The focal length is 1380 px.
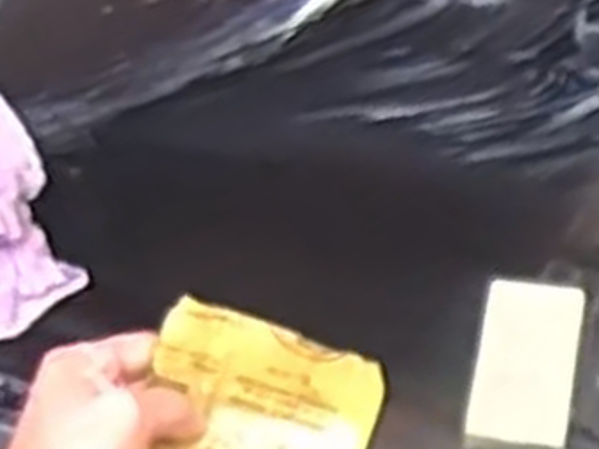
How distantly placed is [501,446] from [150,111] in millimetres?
326

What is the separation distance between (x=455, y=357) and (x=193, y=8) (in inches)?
13.28

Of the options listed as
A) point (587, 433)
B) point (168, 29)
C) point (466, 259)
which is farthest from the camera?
point (168, 29)

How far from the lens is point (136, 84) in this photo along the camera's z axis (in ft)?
2.881

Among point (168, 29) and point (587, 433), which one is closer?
point (587, 433)

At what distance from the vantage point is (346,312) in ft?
2.441

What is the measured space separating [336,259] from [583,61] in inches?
8.21

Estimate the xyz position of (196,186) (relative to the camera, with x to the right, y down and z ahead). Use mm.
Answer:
(-59, -22, 827)

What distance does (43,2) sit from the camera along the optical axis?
177.3cm

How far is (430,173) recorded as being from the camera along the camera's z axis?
31.85 inches

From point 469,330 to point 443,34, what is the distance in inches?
9.46

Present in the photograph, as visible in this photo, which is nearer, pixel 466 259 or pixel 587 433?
pixel 587 433

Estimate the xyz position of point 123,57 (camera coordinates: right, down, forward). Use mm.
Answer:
(-110, -105, 901)

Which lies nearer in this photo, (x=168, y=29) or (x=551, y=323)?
(x=551, y=323)

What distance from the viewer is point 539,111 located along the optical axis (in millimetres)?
826

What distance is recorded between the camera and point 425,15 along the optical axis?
0.893 metres

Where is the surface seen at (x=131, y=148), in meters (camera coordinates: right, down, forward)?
(-0.100, -0.045, 0.848)

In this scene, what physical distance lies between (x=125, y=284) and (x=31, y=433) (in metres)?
0.154

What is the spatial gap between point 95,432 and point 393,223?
22.7 cm

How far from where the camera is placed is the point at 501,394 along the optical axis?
0.685 metres

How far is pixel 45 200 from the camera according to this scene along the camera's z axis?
825mm

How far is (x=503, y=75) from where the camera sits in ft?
2.786

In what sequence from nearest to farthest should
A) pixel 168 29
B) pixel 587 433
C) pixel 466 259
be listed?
pixel 587 433, pixel 466 259, pixel 168 29
